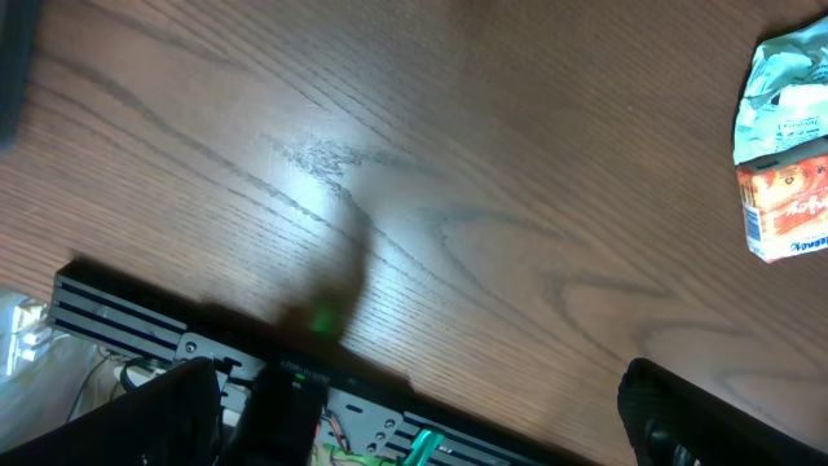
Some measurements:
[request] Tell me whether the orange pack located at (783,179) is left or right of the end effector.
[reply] right
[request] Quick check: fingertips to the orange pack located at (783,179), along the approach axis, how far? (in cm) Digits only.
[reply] 19.1
